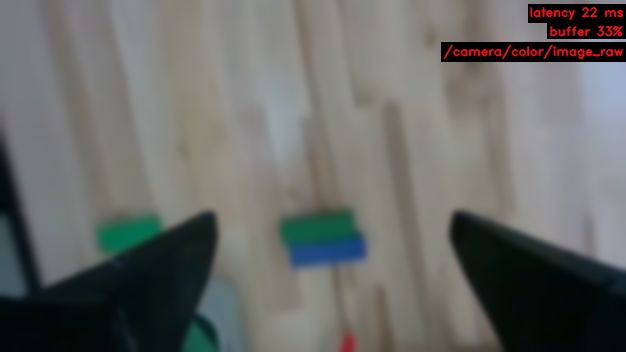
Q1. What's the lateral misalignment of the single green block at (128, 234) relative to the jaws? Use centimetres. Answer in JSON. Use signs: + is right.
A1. {"right_cm": -19.6}

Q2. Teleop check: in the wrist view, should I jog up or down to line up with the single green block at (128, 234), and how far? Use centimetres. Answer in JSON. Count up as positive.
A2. {"up_cm": -11.5}

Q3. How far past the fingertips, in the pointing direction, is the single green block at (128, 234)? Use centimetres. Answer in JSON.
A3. {"answer_cm": 18.2}

